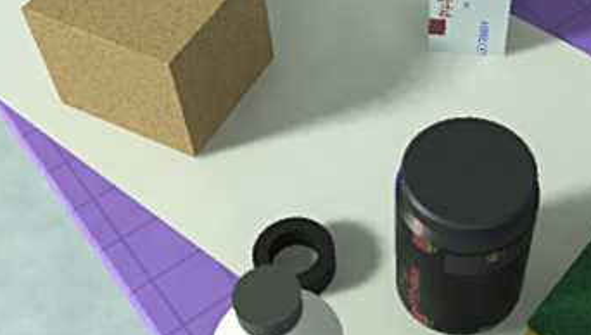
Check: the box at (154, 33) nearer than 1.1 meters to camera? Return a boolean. true
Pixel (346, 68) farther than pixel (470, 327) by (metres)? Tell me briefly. Something like 0.153 meters.
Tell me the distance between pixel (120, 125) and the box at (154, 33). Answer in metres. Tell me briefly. Approximately 0.105 meters.
